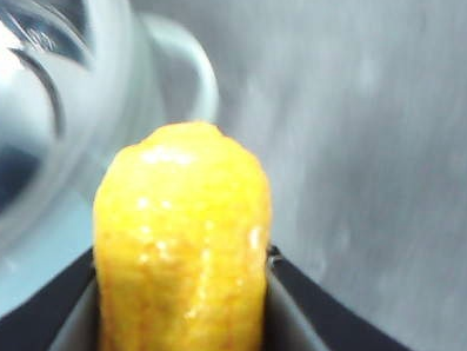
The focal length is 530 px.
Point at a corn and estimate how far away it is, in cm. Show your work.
Position in the image: (184, 198)
Edge pixels: (97, 278), (264, 282)
Span in the image = √((264 − 97)² + (282 − 278)²) = 167 px
Actual span ≈ 3.2 cm
Depth = focal length × actual span ÷ span in the image = 530 × 3.2 ÷ 167 = 10.2 cm
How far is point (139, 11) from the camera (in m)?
0.378
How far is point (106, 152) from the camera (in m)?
0.203
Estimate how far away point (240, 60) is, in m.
0.360
